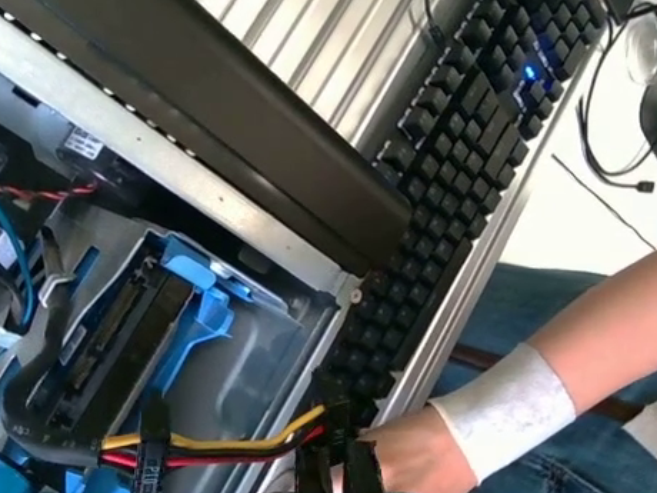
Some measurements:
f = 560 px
**Question:** which one closer to camera, pixel (574,130) or pixel (10,486)?
**Answer:** Pixel (10,486) is closer.

**Question:** Could you estimate how far pixel (243,159) is from the camera? Round it.
**Answer:** 16 cm or so.

**Question:** What's the range from the camera to pixel (90,153)? Round it.
**Answer:** That's 16 cm.

**Question:** Depth check: is pixel (520,80) in front of pixel (90,239) from the camera's point of view? (Y/N)
**Answer:** N

**Question:** Estimate, in the real 3D scene, the distance from pixel (10,486) to pixel (200,435). Round it.
**Answer:** Roughly 10 cm.

**Question:** What distance is pixel (200,435) from the camera at? Round it.
**Answer:** The depth is 21 cm.

